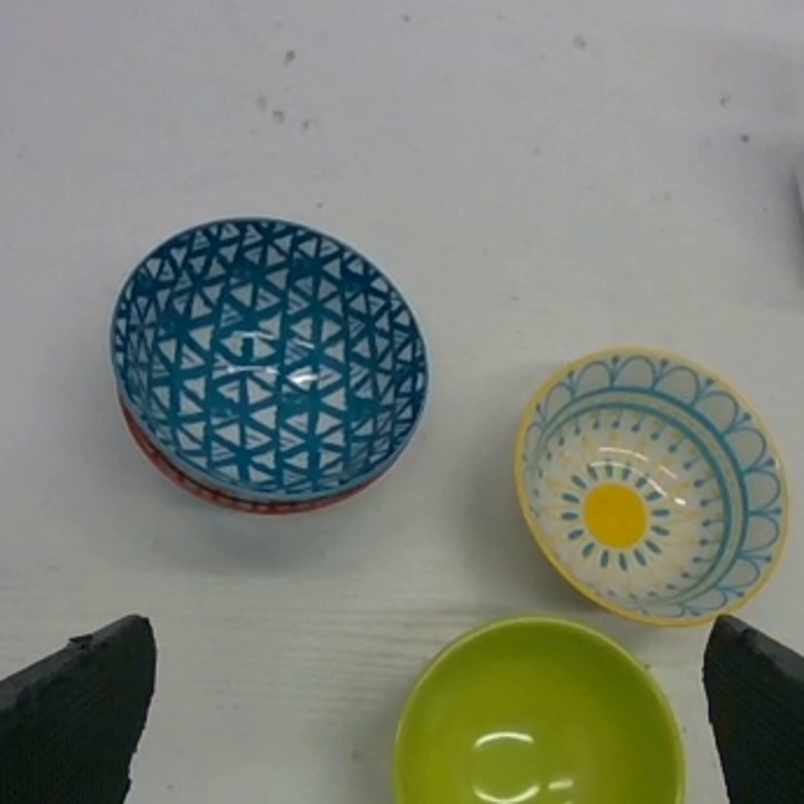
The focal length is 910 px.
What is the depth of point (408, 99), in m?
0.47
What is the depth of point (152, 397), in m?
0.35
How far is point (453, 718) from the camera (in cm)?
35.8
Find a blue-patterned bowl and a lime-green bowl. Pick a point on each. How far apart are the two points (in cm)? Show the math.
Blue-patterned bowl: pixel (271, 362), depth ≈ 38.7 cm
Lime-green bowl: pixel (539, 746), depth ≈ 37.1 cm
Offset across the image ≈ 19.6 cm
Depth offset = 38.7 - 37.1 = 1.6 cm
Straight-line distance = sqrt(offset across the image^2 + depth offset^2) = sqrt(19.6^2 + 1.6^2) = 19.7 cm
